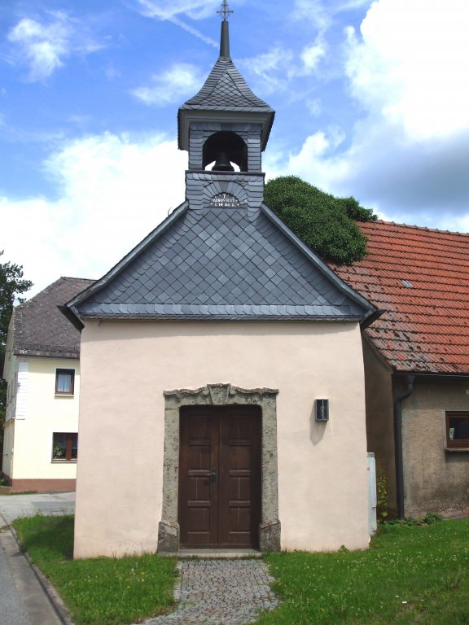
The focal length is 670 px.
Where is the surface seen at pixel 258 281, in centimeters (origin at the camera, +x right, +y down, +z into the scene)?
(40, -51, 1127)

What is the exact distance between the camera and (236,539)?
34.6 feet

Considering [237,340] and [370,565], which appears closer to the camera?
[370,565]

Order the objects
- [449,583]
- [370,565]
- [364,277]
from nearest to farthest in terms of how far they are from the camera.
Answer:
[449,583]
[370,565]
[364,277]

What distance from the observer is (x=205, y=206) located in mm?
11875

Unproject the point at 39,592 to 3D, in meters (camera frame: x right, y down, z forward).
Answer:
(-2.51, 3.60, 8.65)

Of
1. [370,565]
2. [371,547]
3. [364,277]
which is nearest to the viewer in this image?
[370,565]

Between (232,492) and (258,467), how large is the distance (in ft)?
1.88

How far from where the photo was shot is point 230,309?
10977mm

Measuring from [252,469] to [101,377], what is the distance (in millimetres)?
2818

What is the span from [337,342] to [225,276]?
2.15 metres

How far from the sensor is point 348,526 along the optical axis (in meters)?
10.6

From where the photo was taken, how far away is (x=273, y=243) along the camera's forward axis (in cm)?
1159

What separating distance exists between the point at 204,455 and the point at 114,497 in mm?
1541

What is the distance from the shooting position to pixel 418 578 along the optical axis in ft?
24.9

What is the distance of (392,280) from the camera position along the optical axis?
16266 millimetres

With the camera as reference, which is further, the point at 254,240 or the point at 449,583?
the point at 254,240

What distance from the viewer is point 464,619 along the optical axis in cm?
587

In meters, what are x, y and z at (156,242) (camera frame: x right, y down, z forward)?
(-1.31, -1.18, 11.38)

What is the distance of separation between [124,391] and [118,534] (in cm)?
217

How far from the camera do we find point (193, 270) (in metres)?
11.3

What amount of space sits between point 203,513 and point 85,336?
3.36 m

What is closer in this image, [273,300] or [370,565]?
[370,565]
